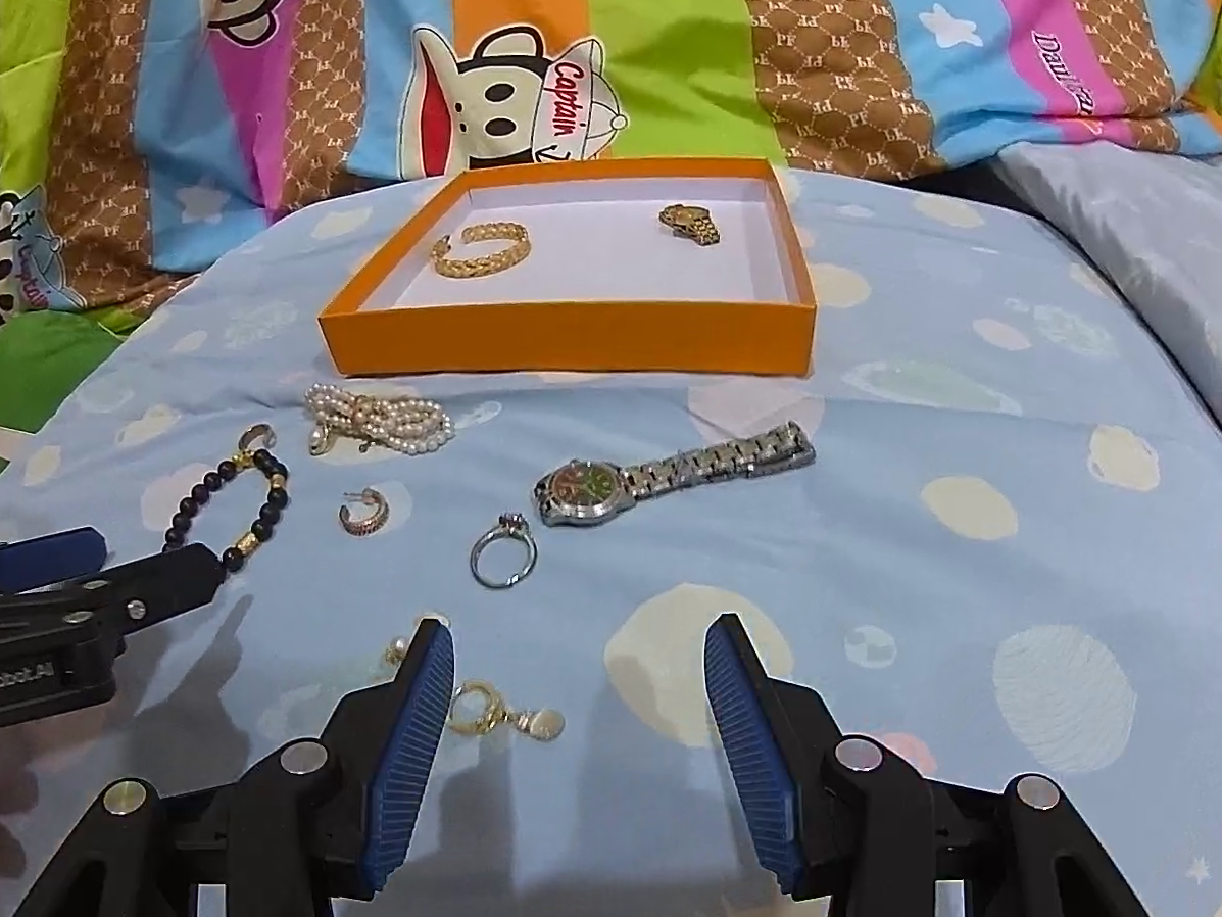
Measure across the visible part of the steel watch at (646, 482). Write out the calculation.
True size ≈ 9.4 cm
Opposite edges: (535, 502), (814, 452)
Size in the image = √((814 − 535)² + (502 − 452)²) = 283 px
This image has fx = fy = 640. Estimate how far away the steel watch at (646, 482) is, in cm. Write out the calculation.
Distance from the camera = focal length × true size ÷ size in the image = 640 × 9.4 ÷ 283 = 21.3 cm
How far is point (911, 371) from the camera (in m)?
0.232
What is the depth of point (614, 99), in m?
0.508
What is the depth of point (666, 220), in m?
0.358
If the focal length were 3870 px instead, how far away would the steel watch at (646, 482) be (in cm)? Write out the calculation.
Distance from the camera = focal length × true size ÷ size in the image = 3870 × 9.4 ÷ 283 = 128.5 cm
